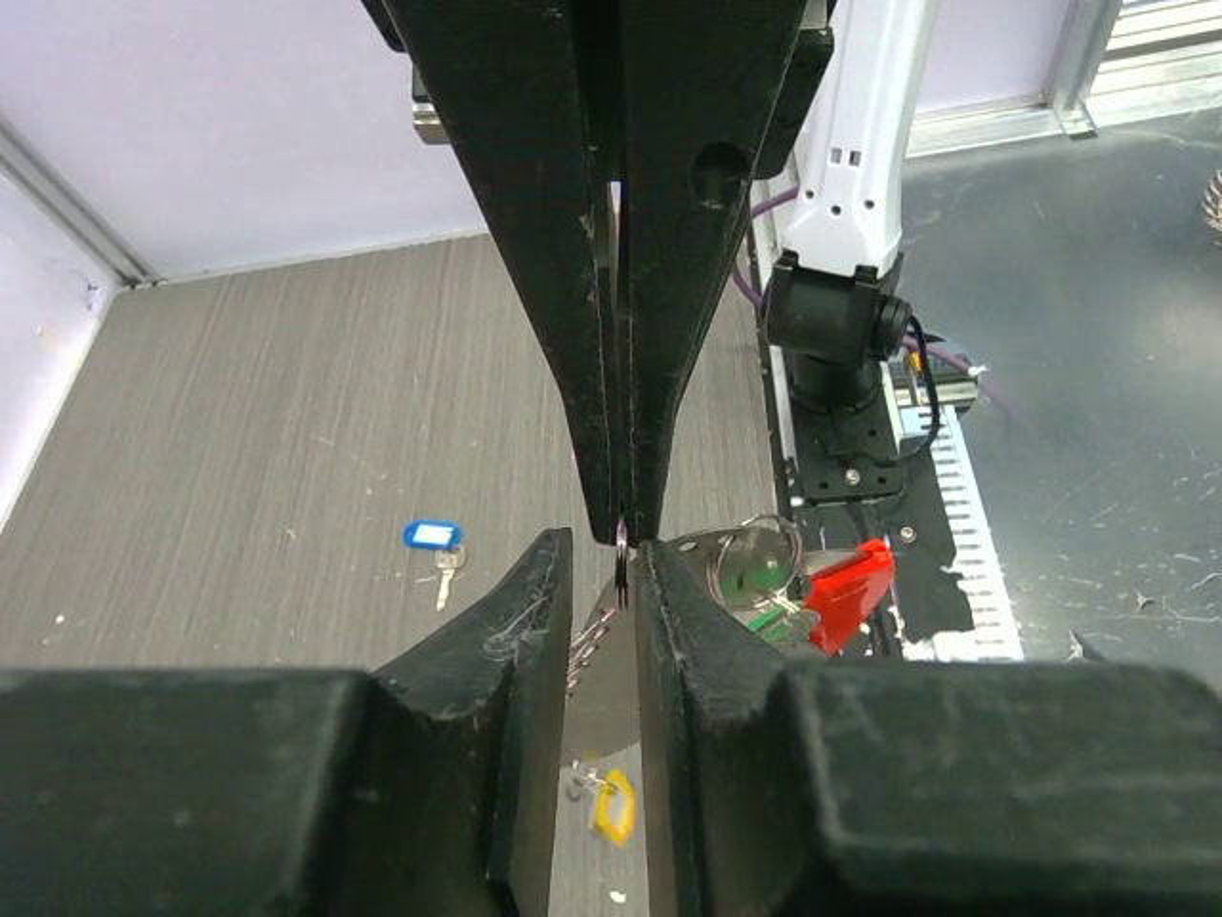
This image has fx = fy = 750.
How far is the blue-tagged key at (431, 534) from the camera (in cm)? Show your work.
Actual size ~ 4.8 cm
Endpoints: (403, 534), (461, 534)
Size in pixels = 461 - 403 = 58 px
Distance = focal length * actual size / size in pixels = 750 * 4.8 / 58 = 62.1 cm
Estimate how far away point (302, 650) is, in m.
0.557
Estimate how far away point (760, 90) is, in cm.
8.9
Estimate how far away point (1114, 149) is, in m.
0.645
